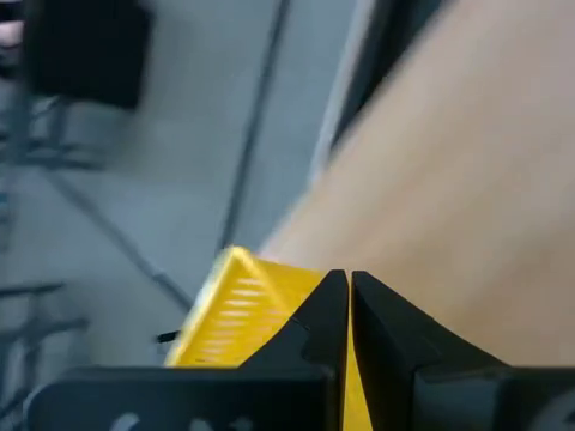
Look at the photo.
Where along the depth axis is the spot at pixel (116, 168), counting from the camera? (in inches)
99.8 inches

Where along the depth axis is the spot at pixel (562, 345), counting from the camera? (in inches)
5.0 inches

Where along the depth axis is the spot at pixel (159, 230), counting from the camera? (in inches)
86.6 inches

